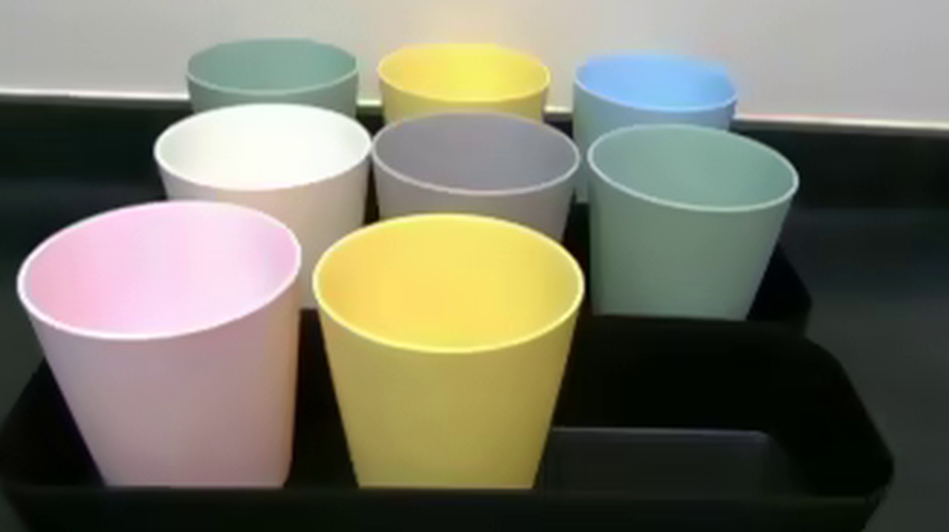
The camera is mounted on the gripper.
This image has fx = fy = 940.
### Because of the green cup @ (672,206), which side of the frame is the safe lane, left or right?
Left

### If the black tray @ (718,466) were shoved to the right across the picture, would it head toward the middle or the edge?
The edge

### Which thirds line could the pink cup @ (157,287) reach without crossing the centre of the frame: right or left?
Left

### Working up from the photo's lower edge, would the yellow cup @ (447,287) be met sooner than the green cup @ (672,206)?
Yes

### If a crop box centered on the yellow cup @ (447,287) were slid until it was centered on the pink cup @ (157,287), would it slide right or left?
Left

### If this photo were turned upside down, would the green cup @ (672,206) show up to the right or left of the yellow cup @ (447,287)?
Left

